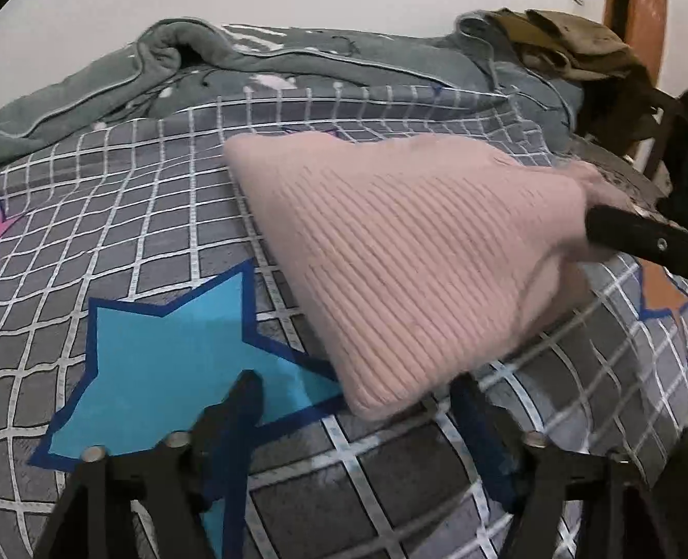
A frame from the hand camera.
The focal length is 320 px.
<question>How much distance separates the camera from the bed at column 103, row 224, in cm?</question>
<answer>22.6</answer>
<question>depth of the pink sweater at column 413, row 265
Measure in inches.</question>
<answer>4.1</answer>
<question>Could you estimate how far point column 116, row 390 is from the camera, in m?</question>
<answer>0.112</answer>
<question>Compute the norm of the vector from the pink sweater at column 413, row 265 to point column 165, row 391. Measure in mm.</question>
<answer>115</answer>
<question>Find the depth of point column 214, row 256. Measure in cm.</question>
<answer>19.3</answer>
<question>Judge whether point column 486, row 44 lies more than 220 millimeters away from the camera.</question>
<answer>Yes</answer>
